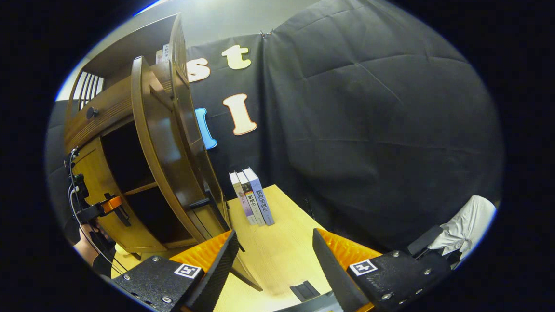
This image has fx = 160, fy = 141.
i need the depth for the point at [198, 98]
I need it in millimeters. Leave out the unit.
913

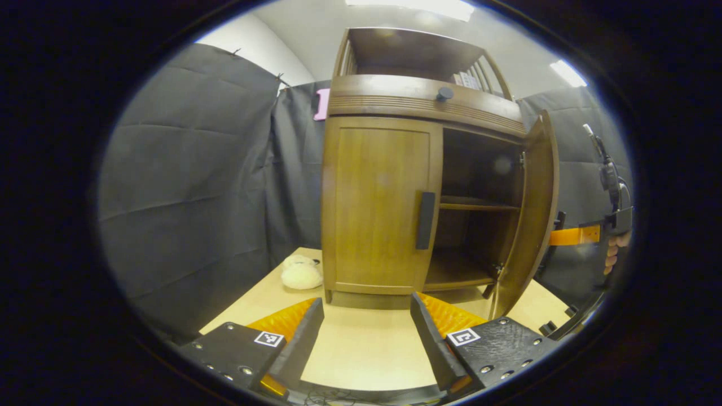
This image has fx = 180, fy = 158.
i need the depth for the wooden shoe cabinet seen at [389, 107]
I need it in millimeters. Leave out the unit.
382

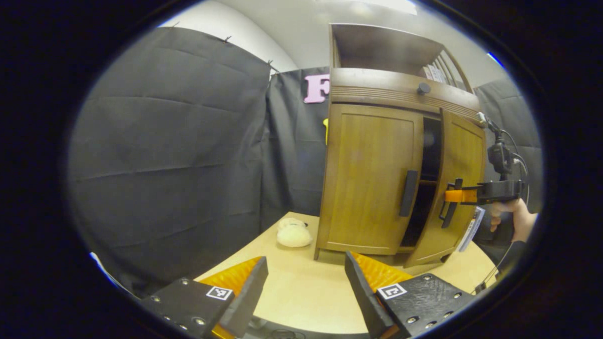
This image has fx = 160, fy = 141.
i need the depth for the wooden shoe cabinet seen at [371, 87]
I need it in millimeters. Leave out the unit.
388

